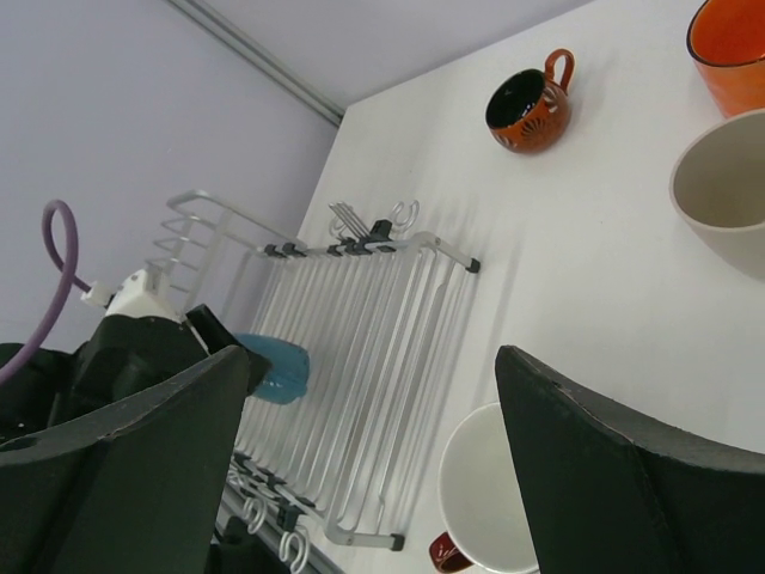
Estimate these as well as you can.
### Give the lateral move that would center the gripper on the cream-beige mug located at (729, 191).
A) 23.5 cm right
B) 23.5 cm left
A)

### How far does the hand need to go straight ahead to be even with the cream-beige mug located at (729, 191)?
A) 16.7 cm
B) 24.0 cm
A)

